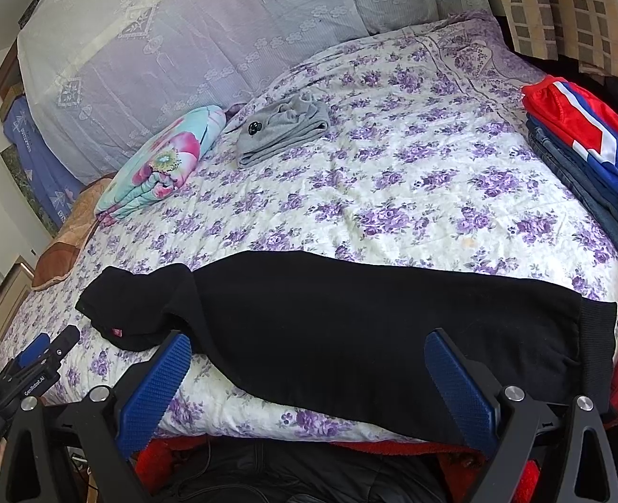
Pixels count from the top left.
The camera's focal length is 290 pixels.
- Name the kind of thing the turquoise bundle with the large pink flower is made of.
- Soft folded fabric
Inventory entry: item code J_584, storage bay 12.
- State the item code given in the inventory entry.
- The item code is J_584.
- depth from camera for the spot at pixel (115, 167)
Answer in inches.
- I'd estimate 44.2 inches.
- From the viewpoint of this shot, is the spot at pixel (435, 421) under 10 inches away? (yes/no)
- Yes
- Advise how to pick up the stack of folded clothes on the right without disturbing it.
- Support it from underneath, keeping it level
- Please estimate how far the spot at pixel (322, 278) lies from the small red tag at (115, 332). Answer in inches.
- The distance is about 12.8 inches.
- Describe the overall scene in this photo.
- A long black garment lies across a bed covered with a white sheet with purple flowers, with two blue-padded grippers in front of it. Folded clothes are stacked on the right, and a folded grey item and a bright floral fabric bundle lie further back. A pale patterned cloth hangs behind the bed.
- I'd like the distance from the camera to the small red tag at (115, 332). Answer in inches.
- Depth: 14.1 inches.
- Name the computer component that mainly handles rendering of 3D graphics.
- The graphics processing unit (GPU)
